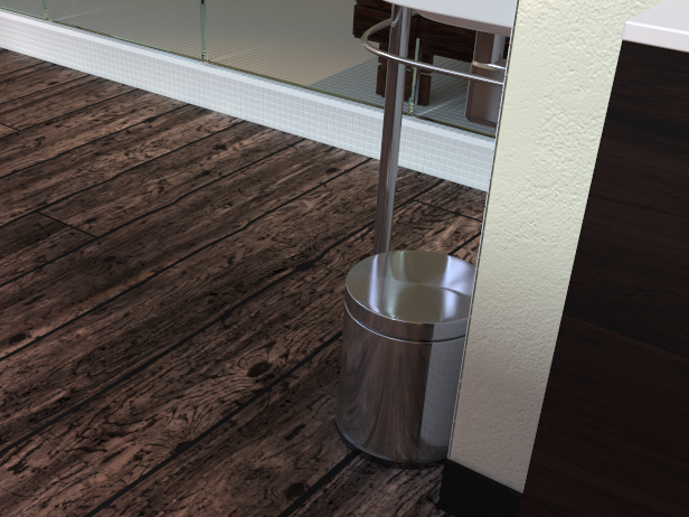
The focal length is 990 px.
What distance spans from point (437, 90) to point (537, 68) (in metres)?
1.35

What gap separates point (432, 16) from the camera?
1.38m

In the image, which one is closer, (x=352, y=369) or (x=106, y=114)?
(x=352, y=369)

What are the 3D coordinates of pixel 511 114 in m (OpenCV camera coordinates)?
(0.18, -0.16, 1.11)

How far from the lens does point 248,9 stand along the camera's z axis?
8.64ft

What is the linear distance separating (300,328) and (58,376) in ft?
1.49

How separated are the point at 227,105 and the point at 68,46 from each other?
662mm

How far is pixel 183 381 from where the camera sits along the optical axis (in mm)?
1706

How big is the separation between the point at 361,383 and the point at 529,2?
65cm

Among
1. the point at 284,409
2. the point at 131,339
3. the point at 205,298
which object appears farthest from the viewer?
the point at 205,298

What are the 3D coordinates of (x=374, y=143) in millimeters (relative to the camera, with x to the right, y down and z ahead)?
(74, -293, 2550)

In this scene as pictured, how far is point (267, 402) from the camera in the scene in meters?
1.67

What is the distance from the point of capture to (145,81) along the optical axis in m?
2.95

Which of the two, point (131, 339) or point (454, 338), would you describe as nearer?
point (454, 338)

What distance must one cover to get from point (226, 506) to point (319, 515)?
0.45ft

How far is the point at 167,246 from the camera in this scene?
6.95 ft

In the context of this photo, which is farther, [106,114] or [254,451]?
[106,114]

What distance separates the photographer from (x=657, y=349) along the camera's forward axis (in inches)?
27.3

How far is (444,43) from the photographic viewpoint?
2338 mm

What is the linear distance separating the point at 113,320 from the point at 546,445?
1.22 metres

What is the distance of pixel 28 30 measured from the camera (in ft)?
10.4

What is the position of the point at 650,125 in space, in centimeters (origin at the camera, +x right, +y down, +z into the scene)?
(19, -8, 62)

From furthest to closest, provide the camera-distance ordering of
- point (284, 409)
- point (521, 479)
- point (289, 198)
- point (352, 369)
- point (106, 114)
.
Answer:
point (106, 114) → point (289, 198) → point (284, 409) → point (352, 369) → point (521, 479)
